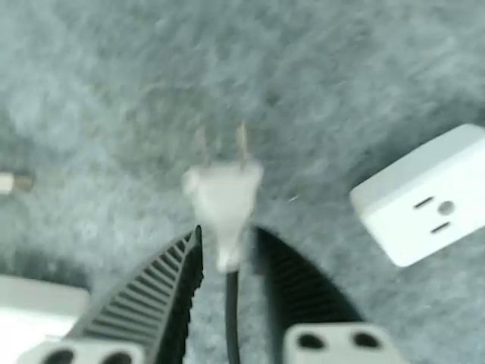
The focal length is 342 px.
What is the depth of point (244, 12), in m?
0.114
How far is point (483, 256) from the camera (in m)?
0.147
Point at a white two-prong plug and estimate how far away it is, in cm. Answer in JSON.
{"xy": [222, 195], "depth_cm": 11.4}
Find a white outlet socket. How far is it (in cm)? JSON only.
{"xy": [424, 198], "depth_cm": 11.3}
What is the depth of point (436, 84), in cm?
12.3
